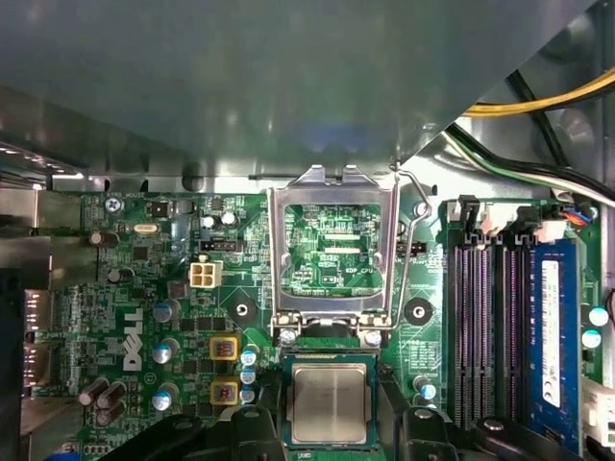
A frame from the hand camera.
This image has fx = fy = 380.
Checking: how far is the green motherboard seen at (144, 316) from my camera right now? Give it in inches. Tell me briefly.
Answer:
Looks like 6.3 in.
How far does the camera sit from the point at (466, 436)? Give it in inches. Tell me briefly.
Answer:
About 4.1 in from the camera.
Calculate the distance from the point at (361, 424) to the cpu seen at (331, 400). Give it in inches. Tell me briefly.
Answer:
0.6 in
I'd like the distance from the camera to the cpu seen at (331, 400). Give it in inches. Tell me briefly.
Answer:
Roughly 5.8 in from the viewpoint.
If I'm looking through this camera, how far away is the point at (323, 317)? Give it in inches. Tell me briefly.
Answer:
6.2 in from the camera.
